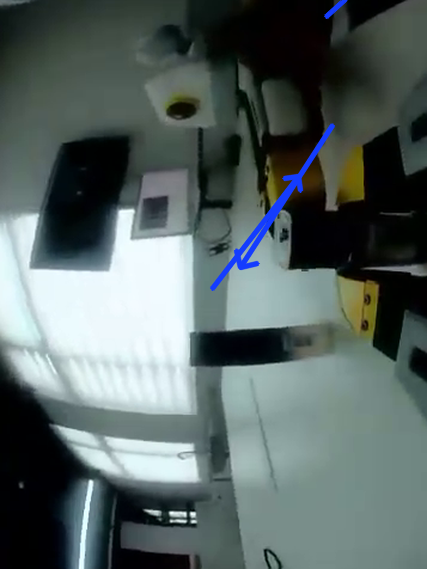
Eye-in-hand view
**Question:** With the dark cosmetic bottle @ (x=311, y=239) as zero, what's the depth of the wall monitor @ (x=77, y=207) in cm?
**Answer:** by 78.3 centimetres

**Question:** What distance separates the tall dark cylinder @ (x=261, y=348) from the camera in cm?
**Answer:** Roughly 19.6 centimetres.

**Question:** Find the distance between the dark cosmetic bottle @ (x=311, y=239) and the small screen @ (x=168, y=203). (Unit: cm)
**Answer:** approx 97.3 centimetres

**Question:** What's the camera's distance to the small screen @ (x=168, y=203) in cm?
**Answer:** The depth is 98.9 centimetres.

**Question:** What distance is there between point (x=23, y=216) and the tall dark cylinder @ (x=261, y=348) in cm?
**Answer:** 157.9 centimetres

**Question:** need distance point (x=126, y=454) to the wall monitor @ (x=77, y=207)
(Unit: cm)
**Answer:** Around 296.5 centimetres.

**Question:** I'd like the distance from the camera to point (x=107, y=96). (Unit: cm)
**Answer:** About 87.3 centimetres from the camera.

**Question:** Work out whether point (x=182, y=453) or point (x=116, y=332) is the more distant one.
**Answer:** Point (x=182, y=453) is the more distant one.

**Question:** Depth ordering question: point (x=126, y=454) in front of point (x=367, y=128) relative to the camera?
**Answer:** no

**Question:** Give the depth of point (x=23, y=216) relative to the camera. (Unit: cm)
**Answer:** About 116.1 centimetres.

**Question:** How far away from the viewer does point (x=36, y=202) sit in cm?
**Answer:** Estimated at 111.8 centimetres.

